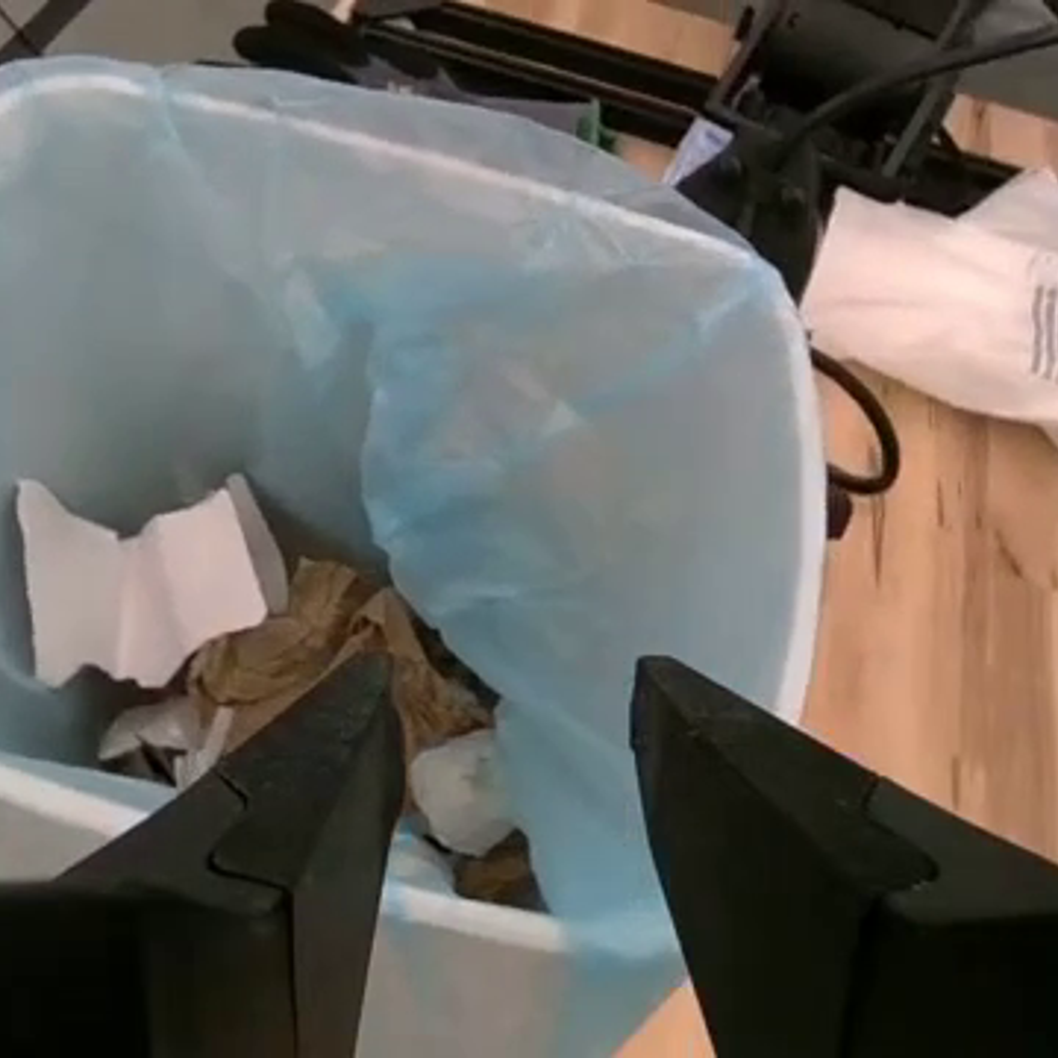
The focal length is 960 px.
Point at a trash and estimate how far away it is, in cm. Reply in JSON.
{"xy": [136, 598], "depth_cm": 32.1}
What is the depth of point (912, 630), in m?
0.54
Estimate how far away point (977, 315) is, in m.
0.62
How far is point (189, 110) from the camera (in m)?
0.25
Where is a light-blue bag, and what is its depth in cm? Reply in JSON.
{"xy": [177, 277], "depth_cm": 27.8}
